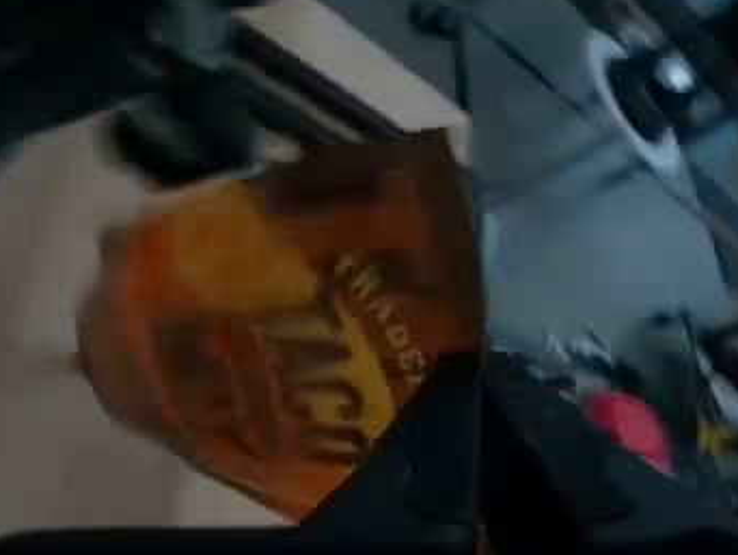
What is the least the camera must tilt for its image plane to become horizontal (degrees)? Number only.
48
